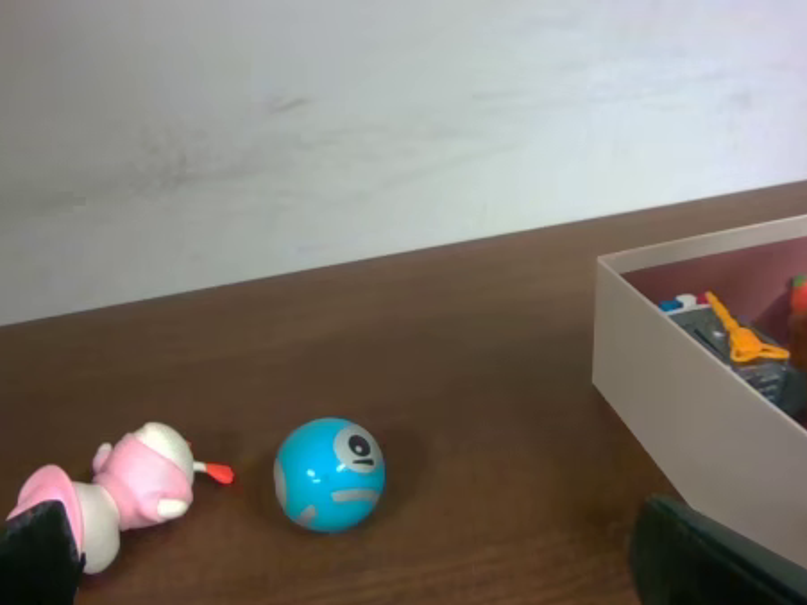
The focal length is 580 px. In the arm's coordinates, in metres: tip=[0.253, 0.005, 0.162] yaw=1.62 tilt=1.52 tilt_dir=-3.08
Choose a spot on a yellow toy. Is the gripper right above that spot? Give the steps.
Yellow toy: pixel (748, 348)
Where the gripper would land: below the image
Offset right in the image: about 0.170 m
Offset up in the image: about 0.166 m
Image right, in the arm's axes = (cos(yaw), sin(yaw)) = (cos(1.62), sin(1.62)) = (-0.049, 0.999)
Image up, in the arm's axes = (-sin(yaw), cos(yaw)) = (-0.999, -0.049)
Move = offset right * image right + offset up * image up = 0.170 * (-0.049, 0.999) + 0.166 * (-0.999, -0.049) = (-0.174, 0.162) m
New position = tip + move = (0.253, 0.005) + (-0.174, 0.162) = (0.079, 0.167) m
Distance to move = sqrt((-0.174)^2 + 0.162^2) = 0.238 m
Lined up (within 0.02 m)? 0.238 >= 0.02, so no
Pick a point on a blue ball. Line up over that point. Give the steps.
Blue ball: pixel (328, 464)
Where the gripper would land: below the image
Offset right in the image: about -0.036 m
Offset up in the image: about 0.151 m
Image right, in the arm's axes = (cos(yaw), sin(yaw)) = (cos(1.62), sin(1.62)) = (-0.049, 0.999)
Image up, in the arm's axes = (-sin(yaw), cos(yaw)) = (-0.999, -0.049)
Move = offset right * image right + offset up * image up = -0.036 * (-0.049, 0.999) + 0.151 * (-0.999, -0.049) = (-0.149, -0.043) m
New position = tip + move = (0.253, 0.005) + (-0.149, -0.043) = (0.104, -0.038) m
Distance to move = sqrt((-0.149)^2 + (-0.043)^2) = 0.155 m
Lined up already (within 0.02 m)? 0.155 >= 0.02, so no
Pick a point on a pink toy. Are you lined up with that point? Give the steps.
Pink toy: pixel (136, 498)
Where the gripper would land: below the image
Offset right in the image: about -0.148 m
Offset up in the image: about 0.165 m
Image right, in the arm's axes = (cos(yaw), sin(yaw)) = (cos(1.62), sin(1.62)) = (-0.049, 0.999)
Image up, in the arm's axes = (-sin(yaw), cos(yaw)) = (-0.999, -0.049)
Move = offset right * image right + offset up * image up = -0.148 * (-0.049, 0.999) + 0.165 * (-0.999, -0.049) = (-0.158, -0.156) m
New position = tip + move = (0.253, 0.005) + (-0.158, -0.156) = (0.095, -0.151) m
Distance to move = sqrt((-0.158)^2 + (-0.156)^2) = 0.222 m
Lined up (within 0.02 m)? 0.222 >= 0.02, so no
